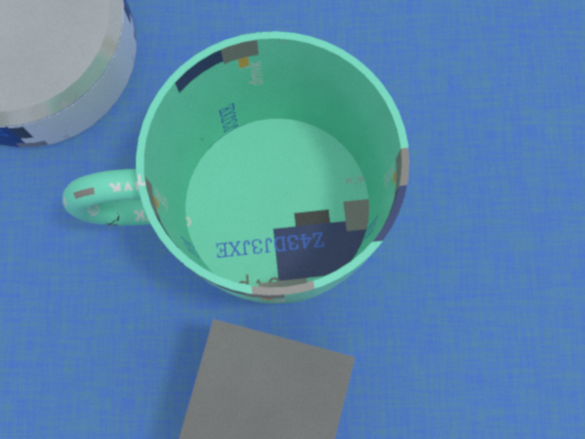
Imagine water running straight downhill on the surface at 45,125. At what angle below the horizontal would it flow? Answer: 90°
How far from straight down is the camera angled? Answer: 12°
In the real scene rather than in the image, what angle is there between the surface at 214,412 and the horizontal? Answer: 0°
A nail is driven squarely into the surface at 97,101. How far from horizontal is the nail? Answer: 0°
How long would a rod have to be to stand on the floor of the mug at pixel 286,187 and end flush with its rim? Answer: 67 mm
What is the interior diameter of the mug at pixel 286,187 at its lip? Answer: 80 mm
